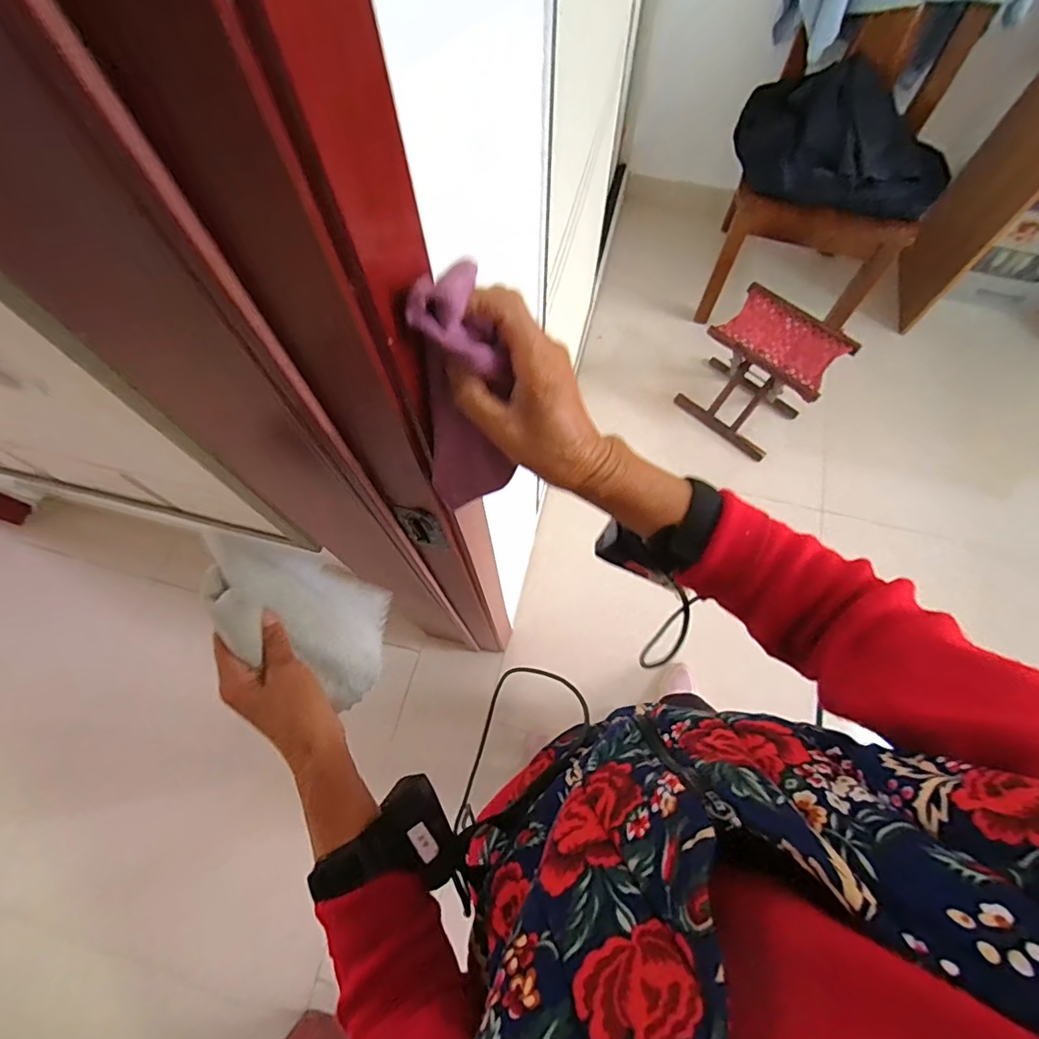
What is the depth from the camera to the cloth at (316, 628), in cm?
45.7
